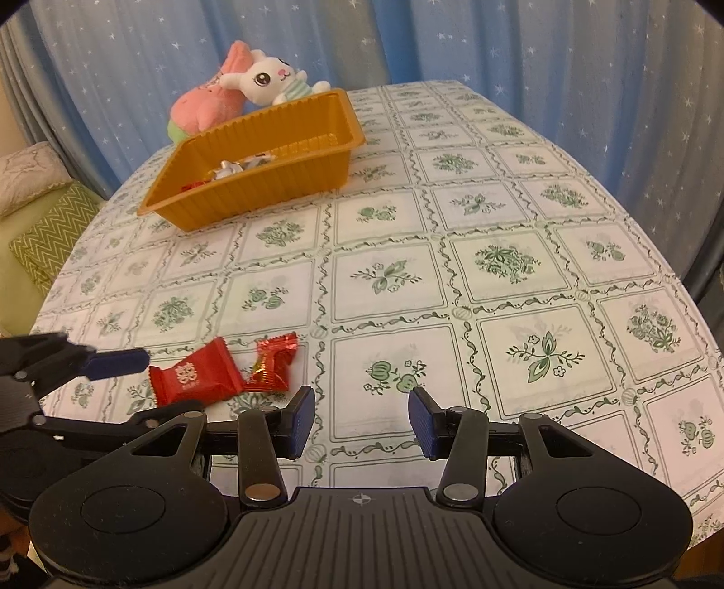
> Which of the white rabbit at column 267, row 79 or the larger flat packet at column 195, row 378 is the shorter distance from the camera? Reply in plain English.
Depth-wise, of the white rabbit at column 267, row 79 and the larger flat packet at column 195, row 378, the nearer is the larger flat packet.
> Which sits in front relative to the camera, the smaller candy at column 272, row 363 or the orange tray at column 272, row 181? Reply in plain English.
Looking at the smaller candy at column 272, row 363 and the orange tray at column 272, row 181, what sits nearer the lens is the smaller candy.
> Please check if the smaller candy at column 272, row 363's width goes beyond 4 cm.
nope
